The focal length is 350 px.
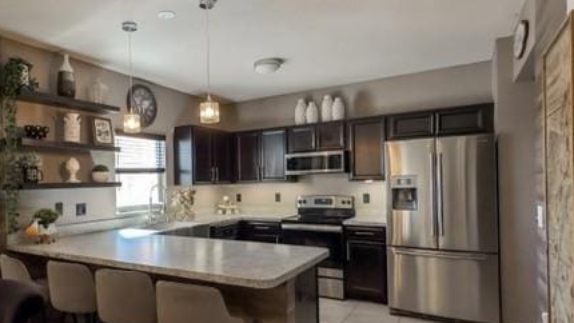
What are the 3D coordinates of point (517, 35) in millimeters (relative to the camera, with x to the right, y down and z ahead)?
(1831, -992, 2740)

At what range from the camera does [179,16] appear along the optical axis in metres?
2.79

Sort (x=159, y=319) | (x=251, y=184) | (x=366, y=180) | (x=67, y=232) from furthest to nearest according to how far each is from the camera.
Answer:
1. (x=251, y=184)
2. (x=366, y=180)
3. (x=67, y=232)
4. (x=159, y=319)

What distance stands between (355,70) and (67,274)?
3402 mm

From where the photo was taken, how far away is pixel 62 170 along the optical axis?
354 centimetres

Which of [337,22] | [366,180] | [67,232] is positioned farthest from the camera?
[366,180]

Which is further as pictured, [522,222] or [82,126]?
[82,126]

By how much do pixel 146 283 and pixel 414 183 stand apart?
8.45 ft

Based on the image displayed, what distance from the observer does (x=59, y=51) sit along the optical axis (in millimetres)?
3518

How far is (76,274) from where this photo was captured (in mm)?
2196

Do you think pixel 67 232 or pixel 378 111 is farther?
pixel 378 111

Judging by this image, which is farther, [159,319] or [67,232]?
[67,232]

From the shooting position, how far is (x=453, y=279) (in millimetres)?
3181

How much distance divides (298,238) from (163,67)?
2.47m

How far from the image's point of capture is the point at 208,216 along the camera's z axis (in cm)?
502

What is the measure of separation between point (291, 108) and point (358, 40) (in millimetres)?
1947

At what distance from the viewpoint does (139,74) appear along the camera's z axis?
4.20 metres

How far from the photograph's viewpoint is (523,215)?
2.98 meters

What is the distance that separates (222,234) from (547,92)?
375 centimetres

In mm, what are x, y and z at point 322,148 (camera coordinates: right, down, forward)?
(475, -153, 4542)

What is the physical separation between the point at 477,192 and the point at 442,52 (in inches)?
58.4

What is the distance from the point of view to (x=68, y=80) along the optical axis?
346 cm

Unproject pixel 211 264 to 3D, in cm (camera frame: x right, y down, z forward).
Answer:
(-42, 60, 198)
